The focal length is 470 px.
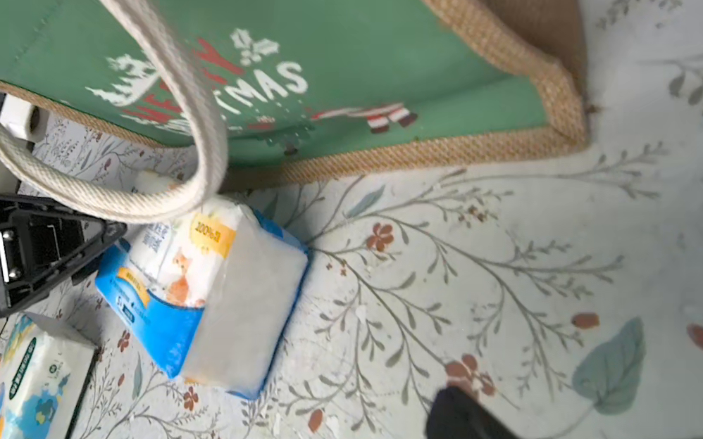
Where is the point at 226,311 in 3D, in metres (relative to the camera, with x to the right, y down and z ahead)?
(-0.068, 0.046, 0.255)

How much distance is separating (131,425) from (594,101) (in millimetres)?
337

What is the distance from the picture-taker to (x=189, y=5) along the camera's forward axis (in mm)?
154

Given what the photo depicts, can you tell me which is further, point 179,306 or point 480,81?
point 179,306

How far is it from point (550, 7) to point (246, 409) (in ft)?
0.816

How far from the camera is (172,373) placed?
0.794 ft

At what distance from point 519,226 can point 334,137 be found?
10.4cm

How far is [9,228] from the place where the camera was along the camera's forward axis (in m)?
0.229

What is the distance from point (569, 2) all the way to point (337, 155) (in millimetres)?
136

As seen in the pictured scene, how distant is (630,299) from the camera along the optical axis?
0.211 meters

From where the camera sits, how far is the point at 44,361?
1.153ft

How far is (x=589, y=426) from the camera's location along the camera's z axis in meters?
0.206

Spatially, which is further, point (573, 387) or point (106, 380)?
point (106, 380)

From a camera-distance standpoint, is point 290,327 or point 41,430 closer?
point 290,327

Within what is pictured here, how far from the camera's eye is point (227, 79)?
7.77 inches

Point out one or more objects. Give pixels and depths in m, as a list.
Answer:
- white-blue-orange pack (216,300): 0.249 m
- cartoon-printed pack (28,431): 0.345 m

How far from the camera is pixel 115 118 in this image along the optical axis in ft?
0.789

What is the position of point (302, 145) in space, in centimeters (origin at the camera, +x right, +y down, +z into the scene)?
(-3.2, -4.4, 29.9)
